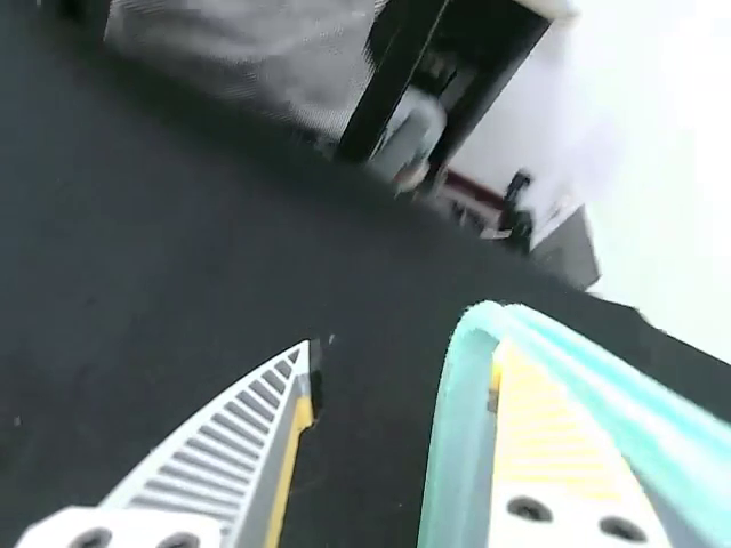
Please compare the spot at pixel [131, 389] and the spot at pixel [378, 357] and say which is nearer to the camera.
the spot at pixel [131, 389]
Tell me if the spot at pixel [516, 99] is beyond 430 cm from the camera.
nope
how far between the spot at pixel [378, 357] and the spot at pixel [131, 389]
16.8 cm
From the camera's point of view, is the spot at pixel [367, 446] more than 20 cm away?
yep
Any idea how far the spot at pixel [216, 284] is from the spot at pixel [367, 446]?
15.1 cm
